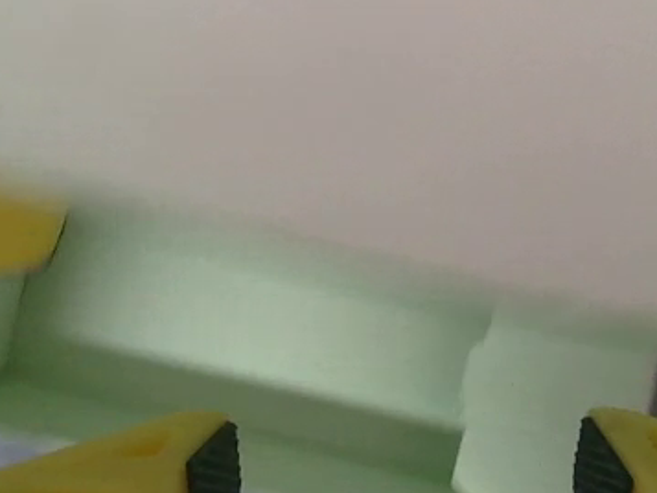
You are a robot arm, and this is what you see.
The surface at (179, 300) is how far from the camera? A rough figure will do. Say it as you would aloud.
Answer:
Nineteen centimetres.
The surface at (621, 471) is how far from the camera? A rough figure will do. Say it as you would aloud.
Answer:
Eight centimetres.
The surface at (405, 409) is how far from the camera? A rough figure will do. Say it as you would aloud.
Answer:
Nineteen centimetres.
